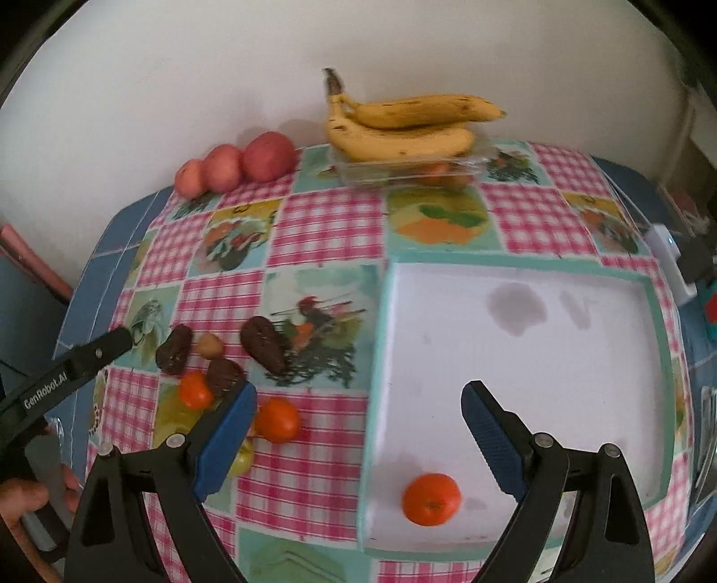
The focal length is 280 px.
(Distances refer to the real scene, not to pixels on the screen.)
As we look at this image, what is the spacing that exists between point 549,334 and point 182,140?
0.620 meters

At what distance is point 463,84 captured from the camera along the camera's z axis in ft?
0.904

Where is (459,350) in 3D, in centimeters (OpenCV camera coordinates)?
(8.0, 3.3, 20.4)

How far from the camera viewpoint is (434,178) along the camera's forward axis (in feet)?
0.920

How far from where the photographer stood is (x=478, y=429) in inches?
3.46

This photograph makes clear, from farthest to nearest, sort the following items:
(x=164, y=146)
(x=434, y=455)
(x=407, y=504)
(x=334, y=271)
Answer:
(x=164, y=146), (x=334, y=271), (x=434, y=455), (x=407, y=504)

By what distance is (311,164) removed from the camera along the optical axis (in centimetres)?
36.5

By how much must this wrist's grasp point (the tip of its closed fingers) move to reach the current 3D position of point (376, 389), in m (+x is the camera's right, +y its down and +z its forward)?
(0.012, 0.018, 0.051)

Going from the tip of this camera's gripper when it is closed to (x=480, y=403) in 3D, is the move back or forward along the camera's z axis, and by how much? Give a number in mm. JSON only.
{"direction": "back", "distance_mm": 41}

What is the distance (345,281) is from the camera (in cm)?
25.3

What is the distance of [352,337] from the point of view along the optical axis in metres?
0.230

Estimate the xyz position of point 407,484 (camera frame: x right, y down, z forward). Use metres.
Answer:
(0.036, 0.126, 0.166)

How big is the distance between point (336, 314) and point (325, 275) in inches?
1.66

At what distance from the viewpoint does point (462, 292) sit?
224 millimetres

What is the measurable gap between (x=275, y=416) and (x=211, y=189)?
363 mm

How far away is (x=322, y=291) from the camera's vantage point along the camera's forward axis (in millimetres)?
253

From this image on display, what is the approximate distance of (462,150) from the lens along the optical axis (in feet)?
0.827

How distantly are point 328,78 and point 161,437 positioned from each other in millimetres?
426

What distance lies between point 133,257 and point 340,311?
1.329ft

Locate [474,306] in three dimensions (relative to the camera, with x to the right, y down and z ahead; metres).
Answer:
(0.099, -0.002, 0.217)

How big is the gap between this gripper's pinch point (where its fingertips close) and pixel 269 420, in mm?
95

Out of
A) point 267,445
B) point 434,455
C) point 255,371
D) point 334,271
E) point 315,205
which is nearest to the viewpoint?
point 434,455

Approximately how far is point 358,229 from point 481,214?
0.440 ft

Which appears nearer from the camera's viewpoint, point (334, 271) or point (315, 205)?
point (334, 271)

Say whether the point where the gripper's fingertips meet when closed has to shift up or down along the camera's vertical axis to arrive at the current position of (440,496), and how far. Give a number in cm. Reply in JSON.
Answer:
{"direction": "down", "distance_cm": 7.9}

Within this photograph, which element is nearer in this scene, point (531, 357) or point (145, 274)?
point (531, 357)
